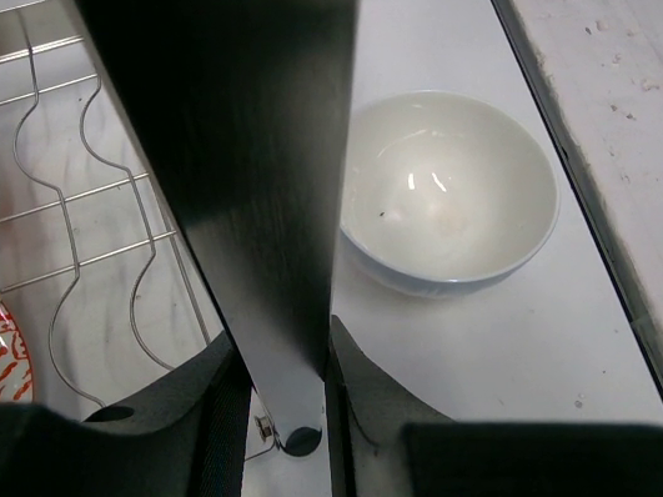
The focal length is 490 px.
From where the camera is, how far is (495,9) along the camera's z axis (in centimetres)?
41.3

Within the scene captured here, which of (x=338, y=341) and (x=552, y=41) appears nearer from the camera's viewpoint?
(x=338, y=341)

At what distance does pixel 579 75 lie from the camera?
0.371 metres

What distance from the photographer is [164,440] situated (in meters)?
0.055

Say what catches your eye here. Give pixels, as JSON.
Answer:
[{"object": "dark flat strip", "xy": [274, 212]}]

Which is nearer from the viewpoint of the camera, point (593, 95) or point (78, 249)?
point (78, 249)

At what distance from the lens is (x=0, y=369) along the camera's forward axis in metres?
0.243

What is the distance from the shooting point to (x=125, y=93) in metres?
0.046

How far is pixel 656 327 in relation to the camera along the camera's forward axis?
28.5cm

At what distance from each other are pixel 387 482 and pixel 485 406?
9.17 inches

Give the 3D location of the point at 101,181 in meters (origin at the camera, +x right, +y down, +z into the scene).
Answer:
(-0.151, -0.044, 0.314)

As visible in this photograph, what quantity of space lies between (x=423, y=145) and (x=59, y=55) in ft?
0.930

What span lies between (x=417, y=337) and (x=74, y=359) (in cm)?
19.1

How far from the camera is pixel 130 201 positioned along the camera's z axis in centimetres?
30.9

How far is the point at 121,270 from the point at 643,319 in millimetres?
308

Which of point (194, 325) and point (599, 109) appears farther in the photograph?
point (599, 109)

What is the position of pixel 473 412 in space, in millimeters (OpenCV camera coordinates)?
(75, 87, 259)

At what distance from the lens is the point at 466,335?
0.279m
